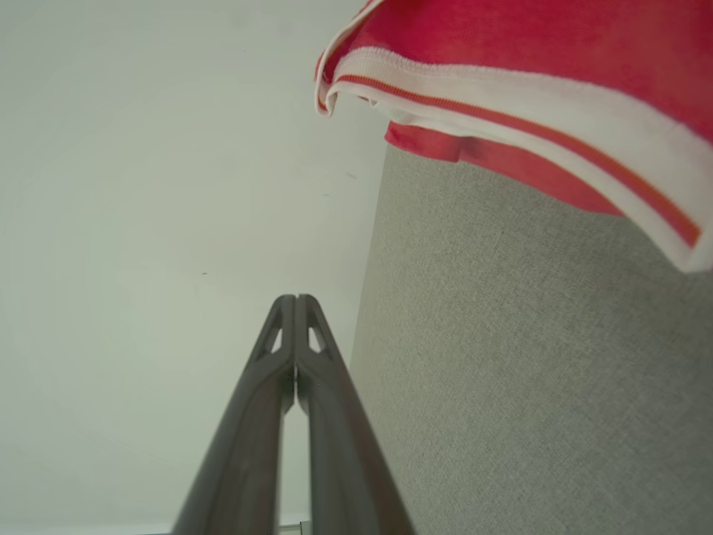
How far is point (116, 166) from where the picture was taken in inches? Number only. 18.1
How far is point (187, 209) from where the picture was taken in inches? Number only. 20.3
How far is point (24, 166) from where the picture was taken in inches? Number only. 16.9
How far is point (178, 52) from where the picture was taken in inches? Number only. 16.6
